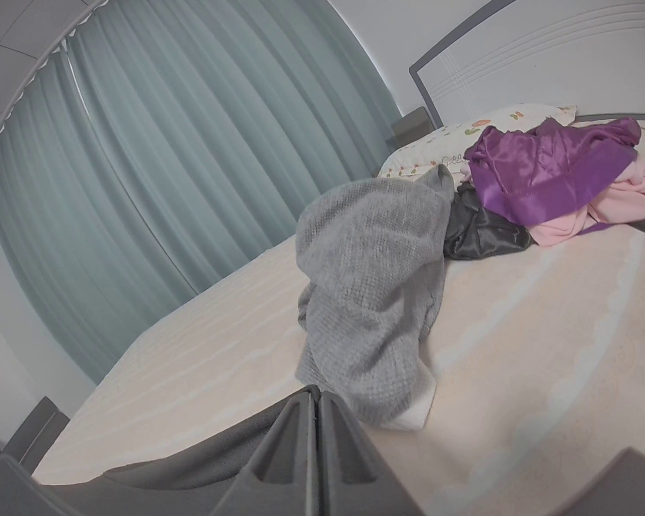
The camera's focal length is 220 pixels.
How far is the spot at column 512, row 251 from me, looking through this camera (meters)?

0.191 m.

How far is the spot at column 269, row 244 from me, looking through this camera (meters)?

1.342 m.

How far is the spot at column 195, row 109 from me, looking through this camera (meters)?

1.066 m.

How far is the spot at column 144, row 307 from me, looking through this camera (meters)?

1.300 m.

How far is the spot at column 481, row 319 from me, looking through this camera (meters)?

0.151 m.

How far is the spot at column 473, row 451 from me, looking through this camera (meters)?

0.077 m.

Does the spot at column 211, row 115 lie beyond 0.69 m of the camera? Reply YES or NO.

YES.

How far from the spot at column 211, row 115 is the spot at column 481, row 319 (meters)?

1.492 m.

